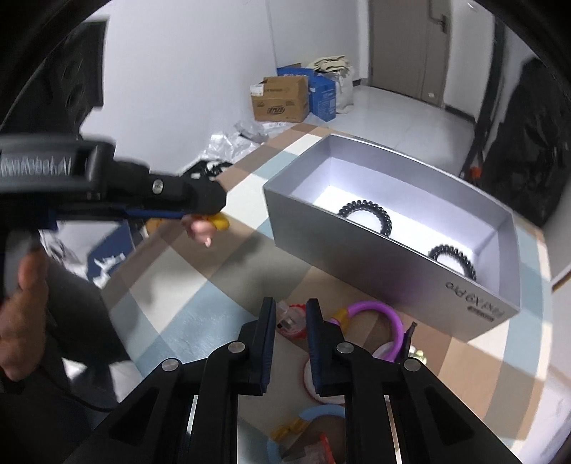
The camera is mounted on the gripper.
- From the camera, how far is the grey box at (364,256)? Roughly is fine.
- In camera coordinates, the grey box at (364,256) has a depth of 13cm.
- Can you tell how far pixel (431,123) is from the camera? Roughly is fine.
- The camera sees pixel (431,123) at a depth of 129cm.
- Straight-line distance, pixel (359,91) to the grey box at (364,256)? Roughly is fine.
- Going straight from pixel (359,91) to the grey box at (364,256) covers 232cm.
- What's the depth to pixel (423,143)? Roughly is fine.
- The camera is separated from pixel (423,143) by 108cm.
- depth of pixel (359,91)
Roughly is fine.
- The photo places pixel (359,91) at a depth of 172cm.
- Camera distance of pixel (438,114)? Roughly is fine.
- The camera's distance to pixel (438,114) comes out to 144cm.
